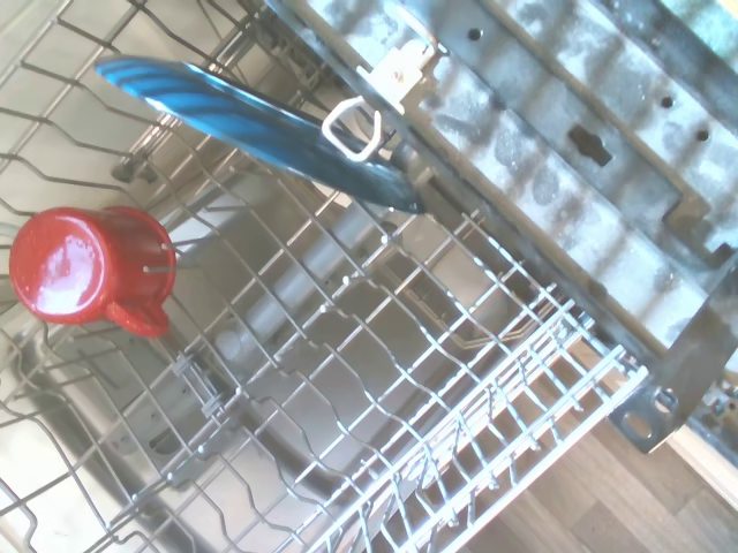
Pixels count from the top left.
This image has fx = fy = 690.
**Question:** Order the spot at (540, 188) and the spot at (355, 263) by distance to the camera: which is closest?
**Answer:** The spot at (540, 188).

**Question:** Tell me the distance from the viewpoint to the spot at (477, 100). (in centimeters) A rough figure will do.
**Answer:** 32 cm.

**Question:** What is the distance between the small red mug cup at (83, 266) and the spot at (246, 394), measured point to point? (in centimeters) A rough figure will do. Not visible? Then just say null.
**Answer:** 17 cm.

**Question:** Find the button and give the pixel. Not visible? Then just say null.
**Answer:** null

